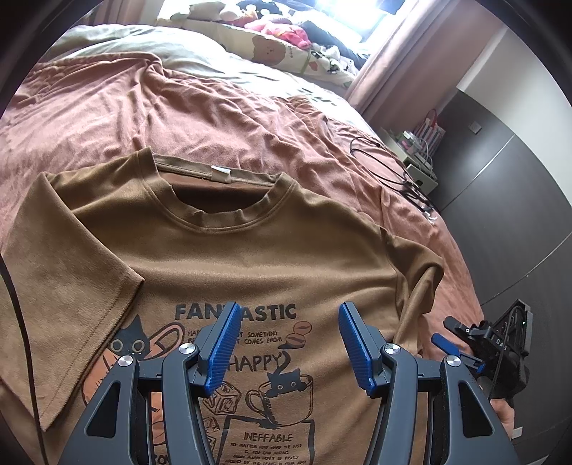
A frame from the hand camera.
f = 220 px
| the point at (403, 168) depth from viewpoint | 683 mm |
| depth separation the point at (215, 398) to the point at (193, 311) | 34 mm |
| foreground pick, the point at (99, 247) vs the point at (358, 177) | The point at (99, 247) |
